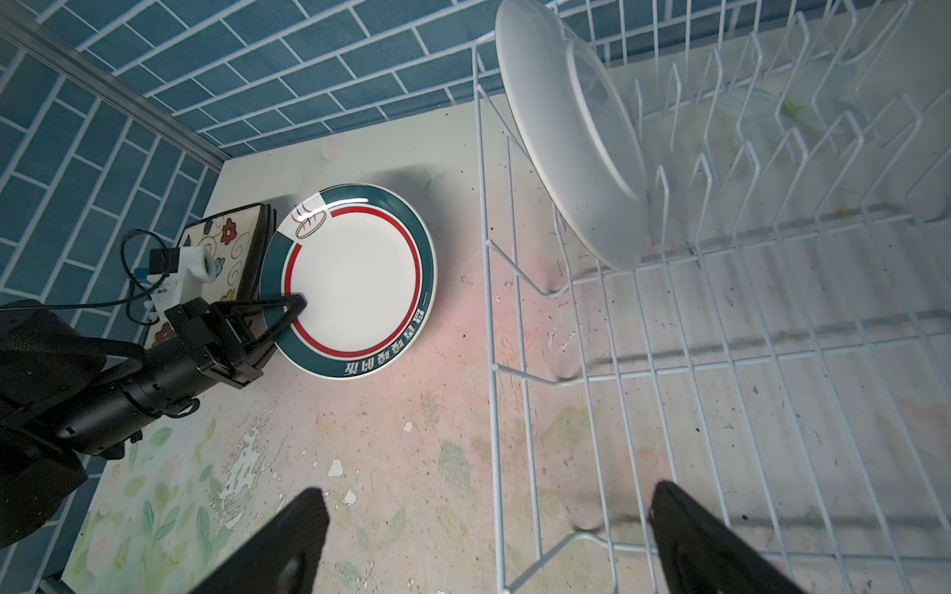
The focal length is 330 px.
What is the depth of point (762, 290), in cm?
26.6
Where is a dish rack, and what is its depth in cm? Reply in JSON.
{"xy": [754, 378], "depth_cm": 25.1}
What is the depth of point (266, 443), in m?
0.426
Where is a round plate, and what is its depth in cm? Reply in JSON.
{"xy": [351, 244], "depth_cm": 40.0}
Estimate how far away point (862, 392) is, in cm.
22.6
